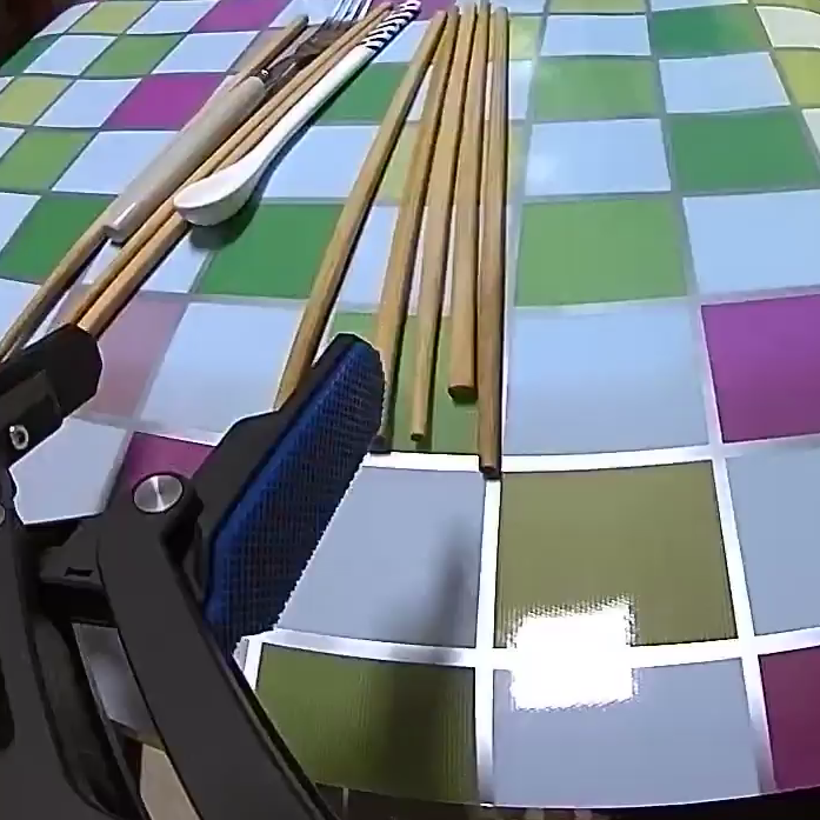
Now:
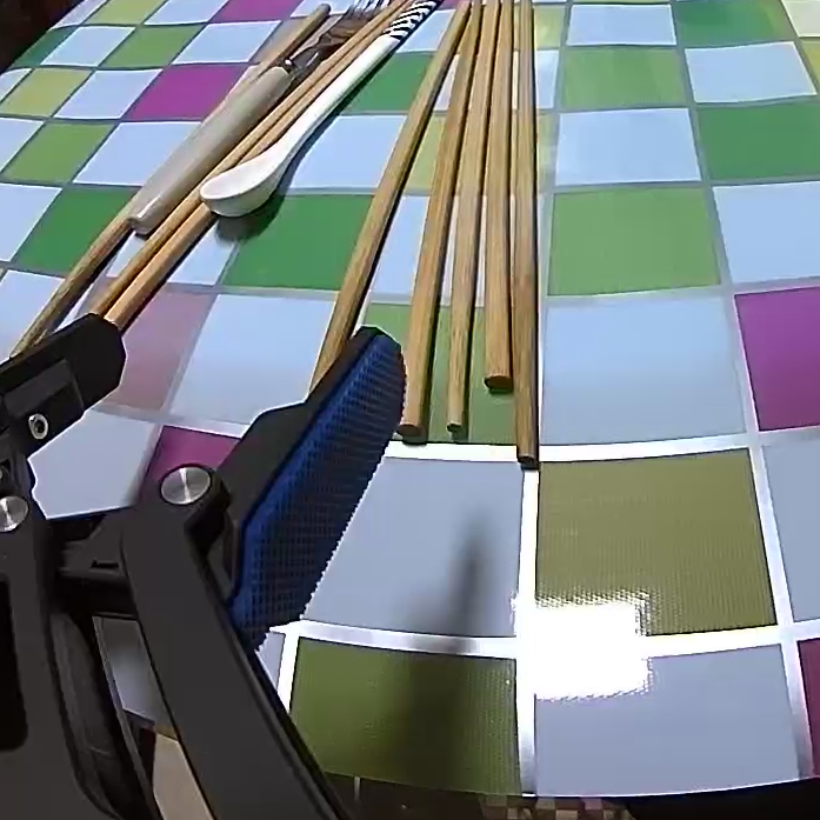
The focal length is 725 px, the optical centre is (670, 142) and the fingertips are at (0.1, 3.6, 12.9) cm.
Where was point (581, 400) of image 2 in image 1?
[545, 411]
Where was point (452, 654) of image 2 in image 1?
[431, 664]
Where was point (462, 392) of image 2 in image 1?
[427, 401]
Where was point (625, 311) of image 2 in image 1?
[592, 321]
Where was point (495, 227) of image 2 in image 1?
[464, 237]
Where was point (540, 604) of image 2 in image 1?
[505, 614]
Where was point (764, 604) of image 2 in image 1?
[725, 617]
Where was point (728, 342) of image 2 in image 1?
[694, 354]
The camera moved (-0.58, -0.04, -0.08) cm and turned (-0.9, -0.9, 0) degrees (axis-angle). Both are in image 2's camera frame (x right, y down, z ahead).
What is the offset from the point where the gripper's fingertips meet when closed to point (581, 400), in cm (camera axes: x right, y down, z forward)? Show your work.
Same point in image 1: (545, 411)
Lens distortion: too large to triangulate
Depth ≈ 16.5 cm
Right of the camera ≈ -2.1 cm
Down from the camera ≈ 6.2 cm
Offset = (right, down, depth) - fingertips = (-2.1, 6.2, 16.5) - (0.1, 3.6, 12.9) = (-2.2, 2.6, 3.6) cm
Would the fingertips close on that exact spot? no
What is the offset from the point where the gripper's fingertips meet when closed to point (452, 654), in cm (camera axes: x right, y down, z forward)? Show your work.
Same point in image 1: (431, 664)
Lens distortion: too large to triangulate
Depth ≈ 11.1 cm
Right of the camera ≈ -4.3 cm
Down from the camera ≈ 10.0 cm
Offset = (right, down, depth) - fingertips = (-4.3, 10.0, 11.1) - (0.1, 3.6, 12.9) = (-4.4, 6.4, -1.8) cm
Would the fingertips close on that exact spot? no
